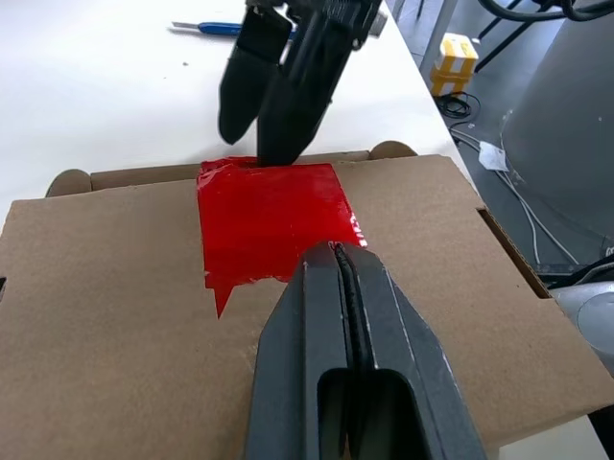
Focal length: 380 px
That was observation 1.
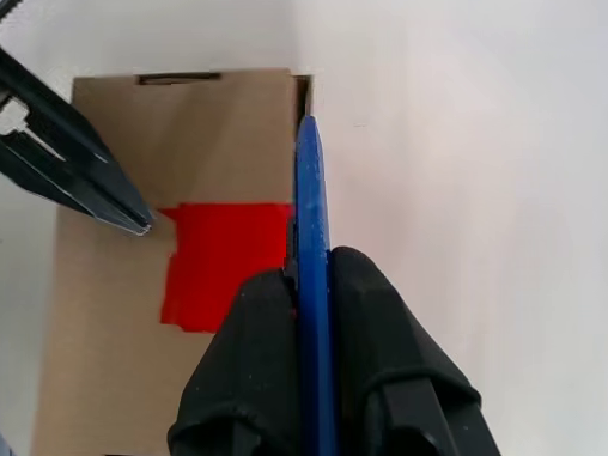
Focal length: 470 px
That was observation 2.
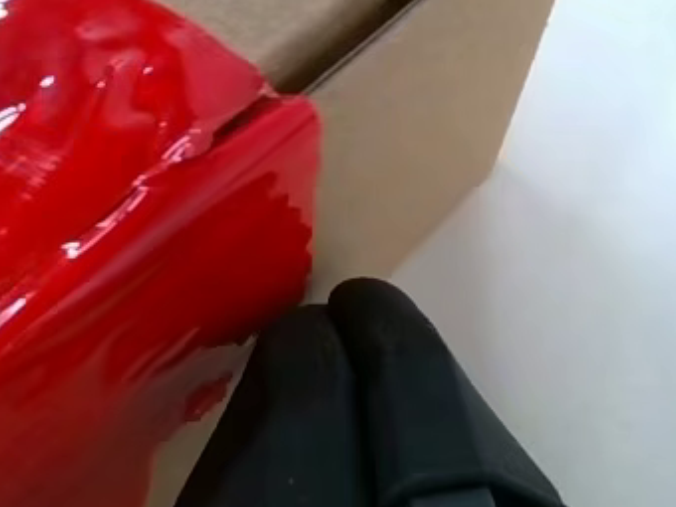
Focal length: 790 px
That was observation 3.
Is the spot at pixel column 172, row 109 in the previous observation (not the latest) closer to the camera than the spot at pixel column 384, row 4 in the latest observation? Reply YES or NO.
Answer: NO.
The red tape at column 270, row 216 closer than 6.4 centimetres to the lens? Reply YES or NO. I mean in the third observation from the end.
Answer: NO.
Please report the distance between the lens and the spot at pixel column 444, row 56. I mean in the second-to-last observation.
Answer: 25.2 centimetres.
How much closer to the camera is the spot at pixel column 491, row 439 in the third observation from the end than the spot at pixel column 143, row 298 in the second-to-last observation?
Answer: 7.5 centimetres.
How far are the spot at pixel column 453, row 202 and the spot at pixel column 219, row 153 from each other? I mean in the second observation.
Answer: 12.5 centimetres.
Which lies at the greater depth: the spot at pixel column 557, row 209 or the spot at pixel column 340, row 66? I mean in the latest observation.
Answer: The spot at pixel column 557, row 209.
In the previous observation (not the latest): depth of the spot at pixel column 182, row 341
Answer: 15.6 centimetres.
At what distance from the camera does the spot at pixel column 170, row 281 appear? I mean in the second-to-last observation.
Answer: 16.1 centimetres.
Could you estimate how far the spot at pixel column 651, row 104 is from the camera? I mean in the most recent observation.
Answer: 15.4 centimetres.
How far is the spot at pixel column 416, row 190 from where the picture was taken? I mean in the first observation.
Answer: 14.1 centimetres.
